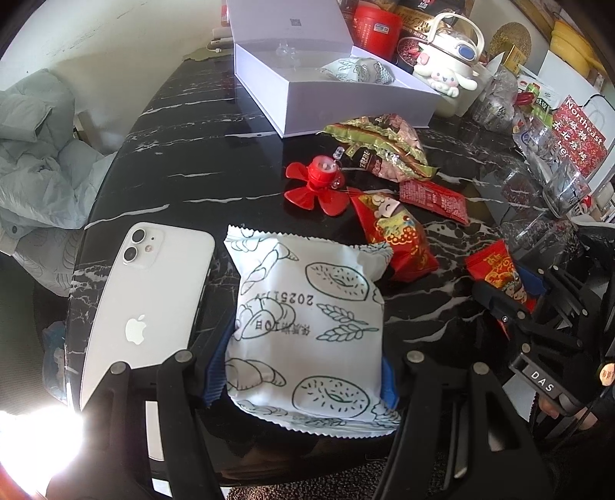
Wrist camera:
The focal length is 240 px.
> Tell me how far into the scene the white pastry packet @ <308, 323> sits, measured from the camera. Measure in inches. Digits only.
3.3
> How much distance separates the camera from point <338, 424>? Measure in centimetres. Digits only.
7.3
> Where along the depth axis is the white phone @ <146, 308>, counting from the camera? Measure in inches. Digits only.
4.4
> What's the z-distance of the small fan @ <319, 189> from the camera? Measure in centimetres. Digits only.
16.2
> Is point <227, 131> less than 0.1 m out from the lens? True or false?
False
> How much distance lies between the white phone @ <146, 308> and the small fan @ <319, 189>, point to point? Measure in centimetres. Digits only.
13.7
